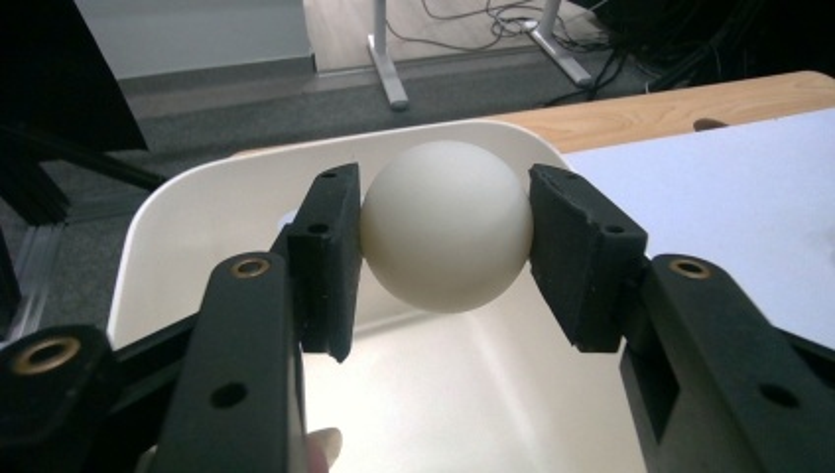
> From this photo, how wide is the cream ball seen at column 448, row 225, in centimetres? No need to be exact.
4 cm.
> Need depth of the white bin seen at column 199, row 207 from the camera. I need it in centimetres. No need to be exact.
19 cm.
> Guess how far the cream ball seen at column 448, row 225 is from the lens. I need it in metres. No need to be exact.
0.10 m.
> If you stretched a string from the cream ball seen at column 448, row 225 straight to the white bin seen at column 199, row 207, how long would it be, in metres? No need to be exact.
0.13 m.
